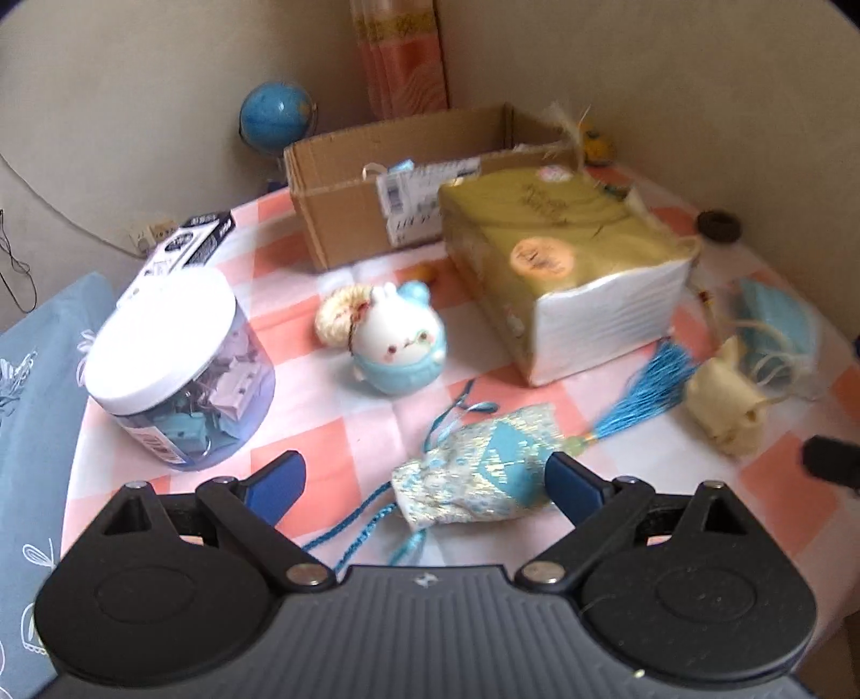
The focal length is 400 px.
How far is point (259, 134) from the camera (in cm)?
84.9
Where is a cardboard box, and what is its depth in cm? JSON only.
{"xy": [578, 277], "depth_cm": 16.2}
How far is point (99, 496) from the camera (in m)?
0.182
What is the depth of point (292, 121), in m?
0.857
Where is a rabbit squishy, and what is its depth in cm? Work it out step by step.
Location: (398, 348)
Opposite edges: (385, 284), (408, 392)
Size in the image = sqrt((408 - 385)^2 + (392 - 284)^2) = 110 px
Actual size: about 5.2 cm
Depth = focal length * actual size / size in the image = 400 * 5.2 / 110 = 18.9 cm
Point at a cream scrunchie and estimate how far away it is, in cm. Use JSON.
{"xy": [332, 321], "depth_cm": 23.3}
